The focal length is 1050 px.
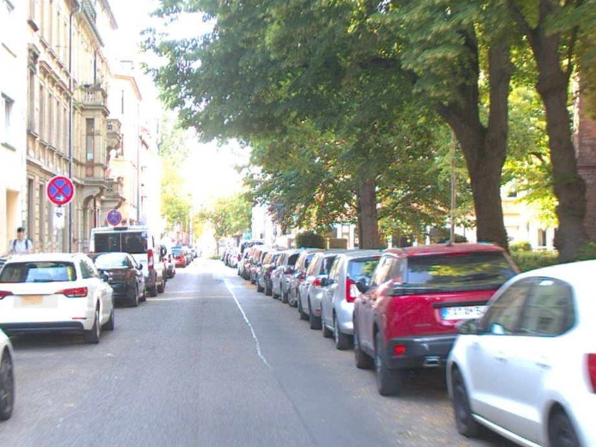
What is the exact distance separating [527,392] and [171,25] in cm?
2520

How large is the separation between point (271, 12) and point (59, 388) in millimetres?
9815

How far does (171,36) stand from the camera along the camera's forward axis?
2996cm

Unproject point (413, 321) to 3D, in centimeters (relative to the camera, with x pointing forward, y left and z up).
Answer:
(1100, -120, -98)

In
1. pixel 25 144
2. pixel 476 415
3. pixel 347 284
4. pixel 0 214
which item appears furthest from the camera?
pixel 25 144

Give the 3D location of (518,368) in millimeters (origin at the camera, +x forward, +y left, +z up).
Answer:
(7649, -1585, -1001)

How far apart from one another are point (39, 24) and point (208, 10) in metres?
18.6

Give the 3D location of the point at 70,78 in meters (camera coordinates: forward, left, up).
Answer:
(46.40, 10.17, 6.18)

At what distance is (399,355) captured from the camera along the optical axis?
11009 millimetres

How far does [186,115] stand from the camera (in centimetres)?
2905

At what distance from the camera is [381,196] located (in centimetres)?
5581

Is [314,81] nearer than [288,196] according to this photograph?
Yes

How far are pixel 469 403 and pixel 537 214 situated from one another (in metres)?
60.5

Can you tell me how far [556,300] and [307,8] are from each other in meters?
12.7

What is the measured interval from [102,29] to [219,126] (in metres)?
33.8

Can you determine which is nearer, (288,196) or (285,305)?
(285,305)

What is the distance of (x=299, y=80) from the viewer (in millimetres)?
28397

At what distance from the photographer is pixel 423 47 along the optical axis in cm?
1706

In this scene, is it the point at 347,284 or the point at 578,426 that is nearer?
the point at 578,426

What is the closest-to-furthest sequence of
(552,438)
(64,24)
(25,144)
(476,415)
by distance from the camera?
1. (552,438)
2. (476,415)
3. (25,144)
4. (64,24)

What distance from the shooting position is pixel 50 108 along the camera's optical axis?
4150cm

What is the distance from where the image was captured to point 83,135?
51.0 meters

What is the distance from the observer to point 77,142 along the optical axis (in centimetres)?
4961
